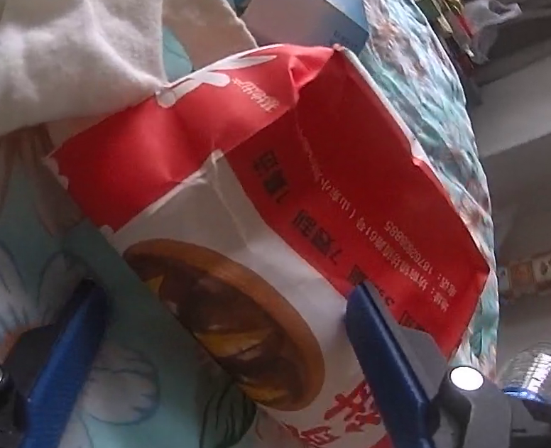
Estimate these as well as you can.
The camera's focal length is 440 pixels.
closer to camera: the surface at <182, 322> or the white cloth?
the white cloth
